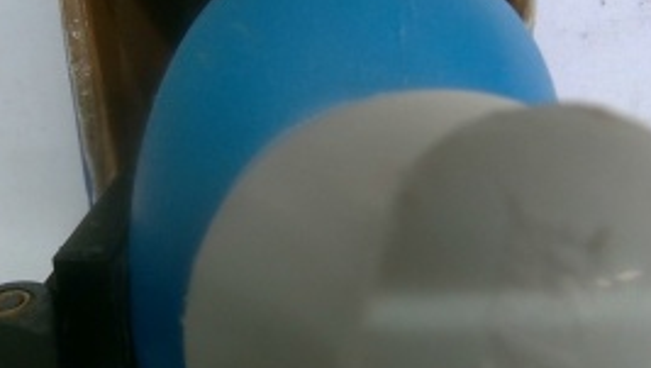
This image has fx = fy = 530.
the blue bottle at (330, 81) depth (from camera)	7.0 cm.
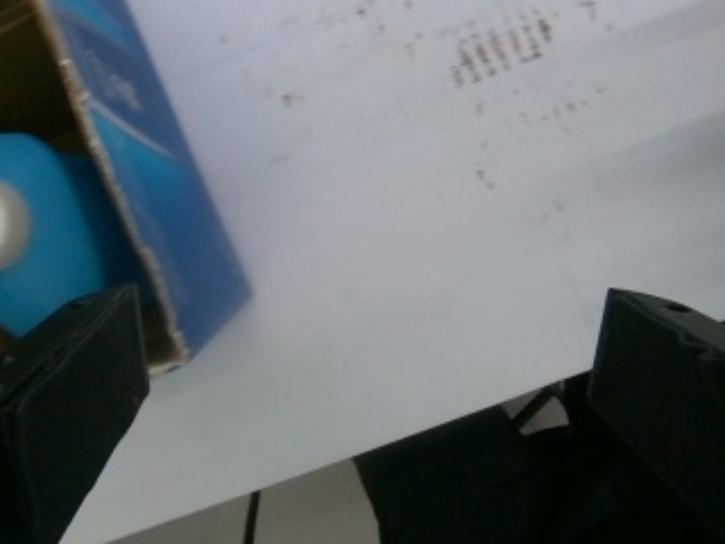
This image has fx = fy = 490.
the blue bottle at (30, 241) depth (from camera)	16.3 cm.
